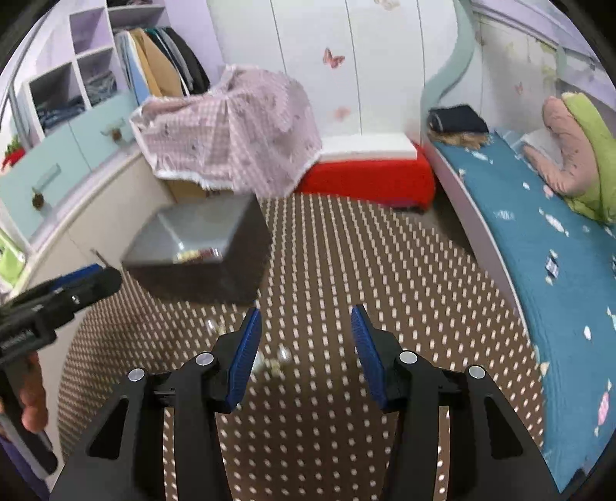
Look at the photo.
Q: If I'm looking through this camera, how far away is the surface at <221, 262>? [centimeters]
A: Depth: 17.4cm.
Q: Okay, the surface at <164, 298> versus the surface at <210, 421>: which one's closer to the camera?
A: It's the surface at <210, 421>.
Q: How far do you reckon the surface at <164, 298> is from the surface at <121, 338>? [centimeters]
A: Looks like 8.5cm.
